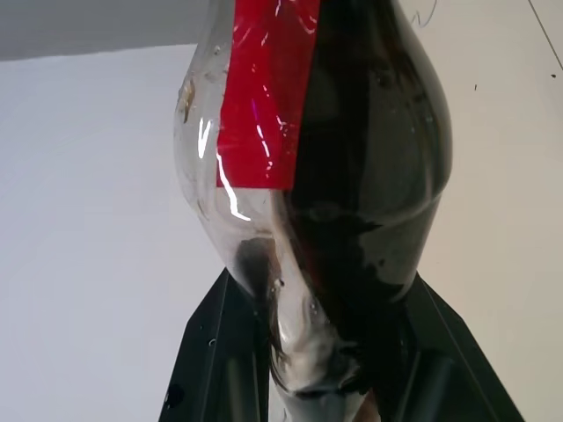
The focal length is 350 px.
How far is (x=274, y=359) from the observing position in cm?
6.7

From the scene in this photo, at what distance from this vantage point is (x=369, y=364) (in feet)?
0.224

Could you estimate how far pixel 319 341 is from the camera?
0.210 ft

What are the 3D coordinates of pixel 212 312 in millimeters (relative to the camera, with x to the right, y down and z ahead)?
(-13, 20, 68)

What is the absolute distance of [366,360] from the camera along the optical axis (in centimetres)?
6.8

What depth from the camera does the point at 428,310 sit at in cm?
6.9

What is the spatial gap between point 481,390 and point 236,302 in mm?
46

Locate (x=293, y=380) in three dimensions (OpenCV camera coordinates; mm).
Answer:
(2, 33, 67)

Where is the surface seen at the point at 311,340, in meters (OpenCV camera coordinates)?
(0.006, 0.024, 0.064)

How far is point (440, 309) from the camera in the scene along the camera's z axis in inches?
2.76

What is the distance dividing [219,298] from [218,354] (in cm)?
1.3

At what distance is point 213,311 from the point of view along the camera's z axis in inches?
2.67

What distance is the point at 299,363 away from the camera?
66 millimetres

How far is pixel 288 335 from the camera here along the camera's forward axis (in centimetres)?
6.4
